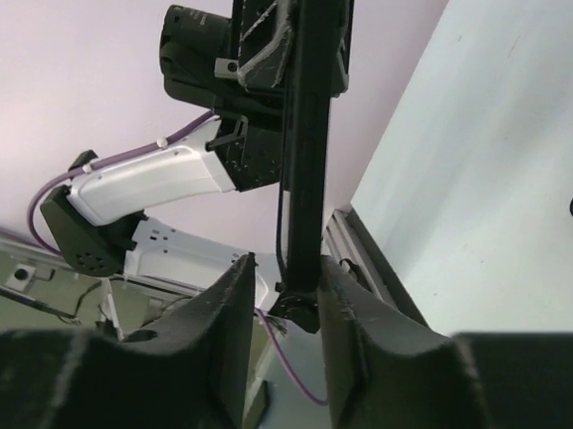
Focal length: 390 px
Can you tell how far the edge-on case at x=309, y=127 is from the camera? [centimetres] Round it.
It's about 13cm away.

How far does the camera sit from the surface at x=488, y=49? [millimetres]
496mm or so.

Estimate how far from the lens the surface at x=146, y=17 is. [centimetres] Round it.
The depth is 63cm.

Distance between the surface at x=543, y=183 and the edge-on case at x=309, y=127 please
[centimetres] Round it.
That's roughly 32cm.

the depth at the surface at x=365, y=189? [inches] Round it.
Depth: 29in.

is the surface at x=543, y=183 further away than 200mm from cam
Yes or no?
Yes

